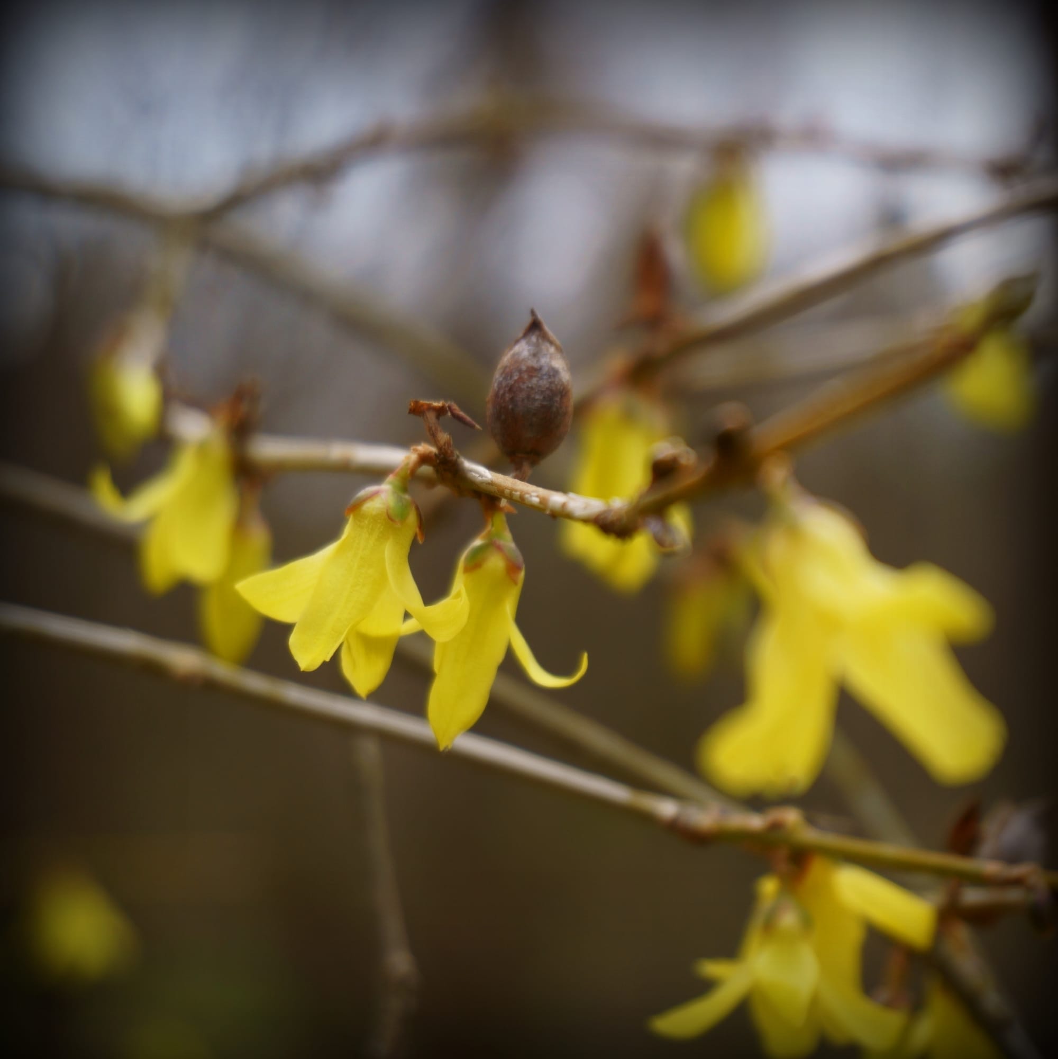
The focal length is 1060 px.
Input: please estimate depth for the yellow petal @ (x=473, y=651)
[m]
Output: 0.097 metres
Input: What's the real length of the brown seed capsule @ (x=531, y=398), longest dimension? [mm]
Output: 14 millimetres
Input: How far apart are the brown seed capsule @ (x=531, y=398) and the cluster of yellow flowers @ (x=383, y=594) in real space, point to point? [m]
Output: 0.023 metres
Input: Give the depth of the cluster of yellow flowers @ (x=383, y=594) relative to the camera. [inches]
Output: 3.9 inches
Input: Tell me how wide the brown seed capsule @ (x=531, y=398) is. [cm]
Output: 0.7 centimetres
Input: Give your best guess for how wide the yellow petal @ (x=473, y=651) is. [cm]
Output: 0.6 centimetres
